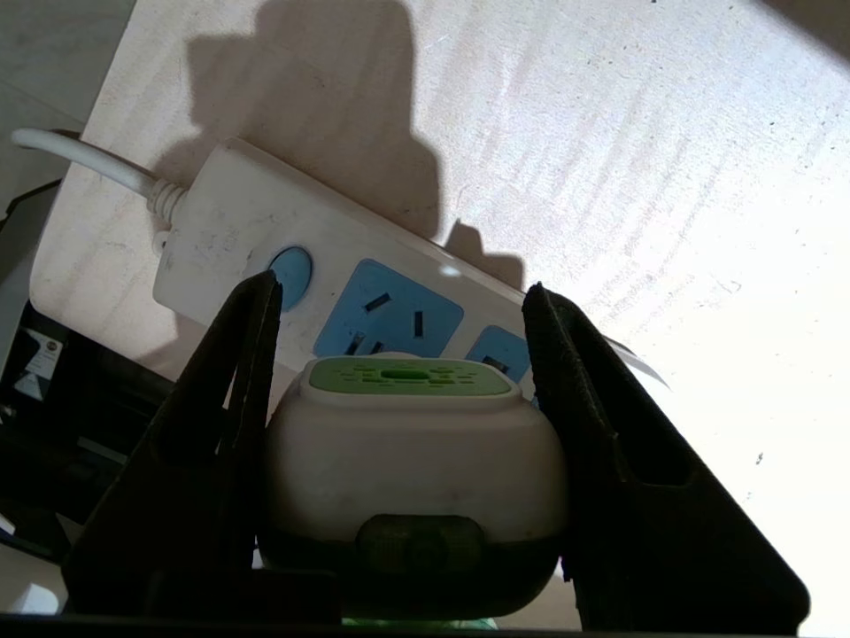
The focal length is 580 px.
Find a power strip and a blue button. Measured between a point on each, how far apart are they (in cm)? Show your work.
Power strip: at (382, 293), depth: about 17.0 cm
Blue button: at (291, 267), depth: about 16.8 cm
Difference across the image: about 2.7 cm
Depth difference = 17.0 - 16.8 = 0.2 cm
Total distance = sqrt(difference across the image^2 + depth difference^2) = sqrt(2.7^2 + 0.2^2) = 2.7 cm
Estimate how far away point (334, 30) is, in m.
0.177
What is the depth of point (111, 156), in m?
0.188
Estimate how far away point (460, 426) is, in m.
0.079
